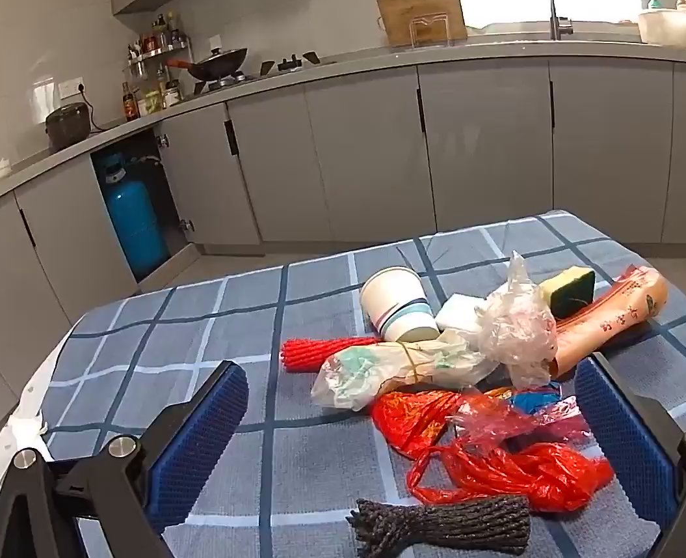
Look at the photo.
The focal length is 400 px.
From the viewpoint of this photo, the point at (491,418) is 0.27 m away.
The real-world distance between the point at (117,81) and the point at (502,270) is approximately 2.39 m.
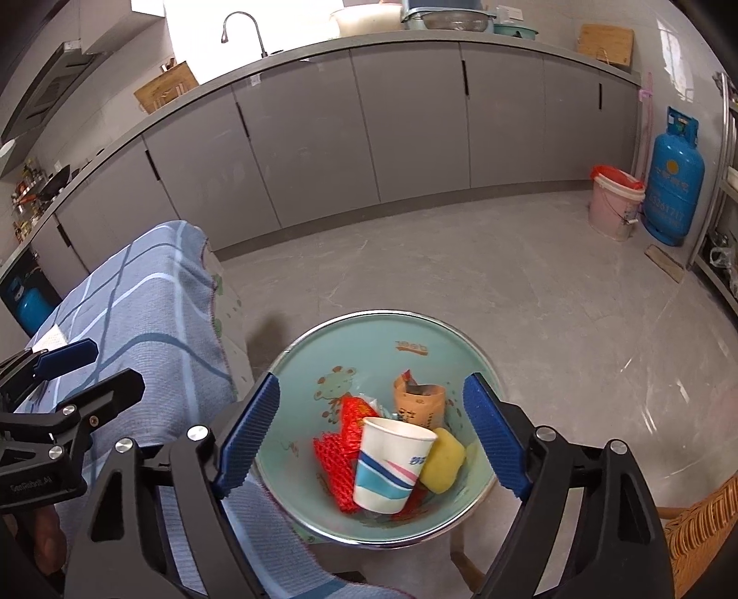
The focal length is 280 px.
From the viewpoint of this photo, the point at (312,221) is 1.14 m away.
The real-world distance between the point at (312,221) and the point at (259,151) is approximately 0.37 m.
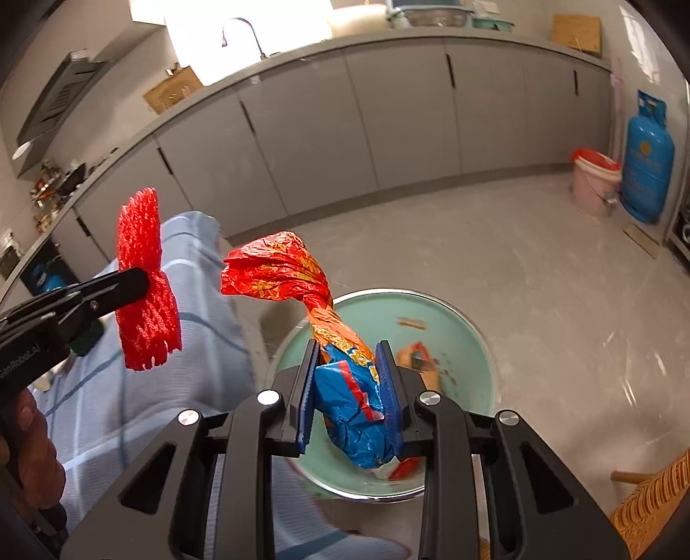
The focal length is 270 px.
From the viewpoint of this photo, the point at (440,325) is 0.28 m away.
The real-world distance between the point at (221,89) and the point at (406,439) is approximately 1.14 m.
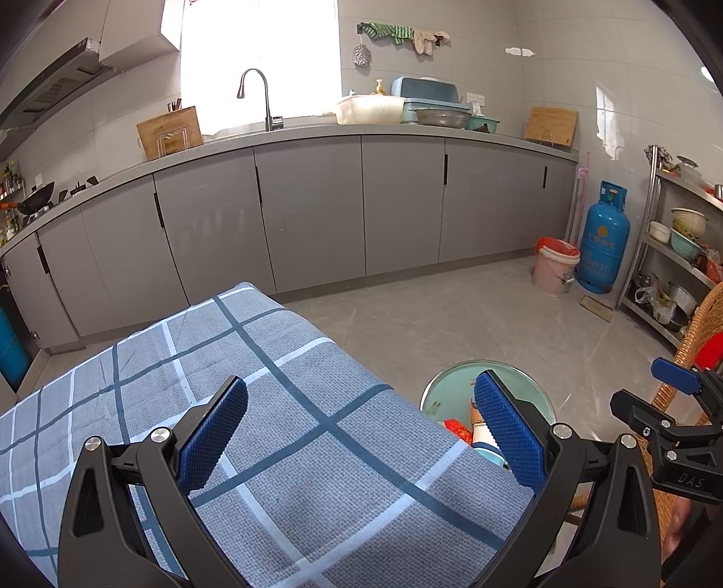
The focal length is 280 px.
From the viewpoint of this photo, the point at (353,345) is 1.06 m away.
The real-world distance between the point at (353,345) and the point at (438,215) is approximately 0.74 m.
